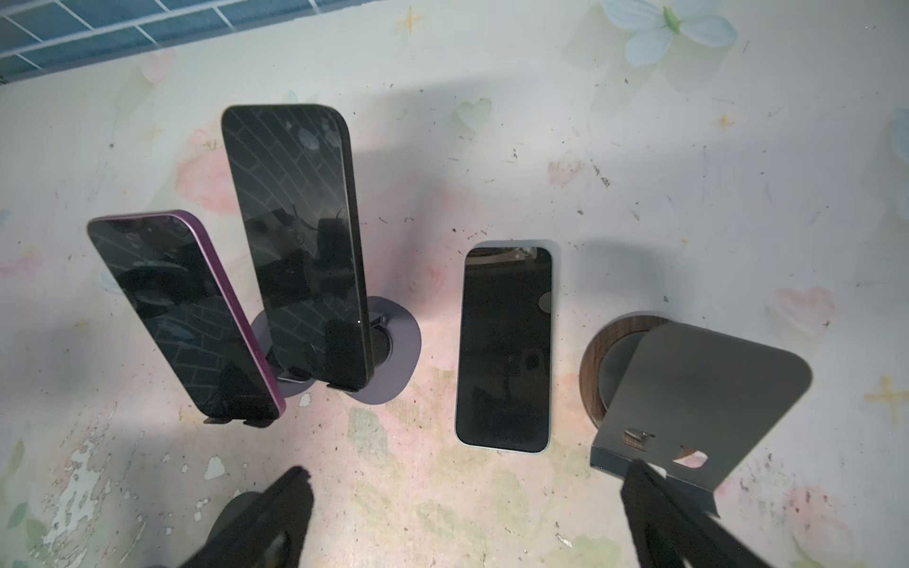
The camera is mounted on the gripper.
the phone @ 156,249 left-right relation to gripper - left
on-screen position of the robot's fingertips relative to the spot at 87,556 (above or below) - above
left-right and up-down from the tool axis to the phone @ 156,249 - 174 mm to the left, 28 mm up
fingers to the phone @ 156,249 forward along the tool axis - 116 mm
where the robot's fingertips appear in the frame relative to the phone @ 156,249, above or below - below
